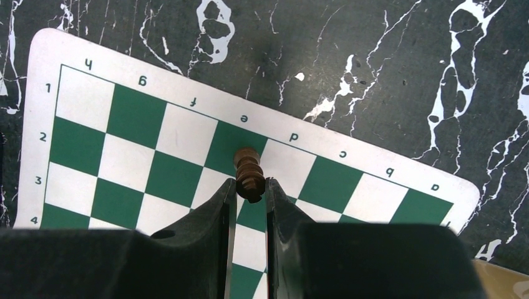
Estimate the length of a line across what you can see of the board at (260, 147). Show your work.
True span ~ 28.7 cm
Edge pixels: (24, 127), (419, 162)
Span in pixels = sqrt((419 - 24)**2 + (162 - 127)**2) = 397 px
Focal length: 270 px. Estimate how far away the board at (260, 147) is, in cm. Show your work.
Depth = focal length * true span / span in pixels = 270 * 28.7 / 397 = 19.5 cm
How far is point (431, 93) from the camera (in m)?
0.180
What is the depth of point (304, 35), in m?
0.172
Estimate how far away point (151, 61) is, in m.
0.179
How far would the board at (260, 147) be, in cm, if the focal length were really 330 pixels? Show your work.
Depth = focal length * true span / span in pixels = 330 * 28.7 / 397 = 23.9 cm
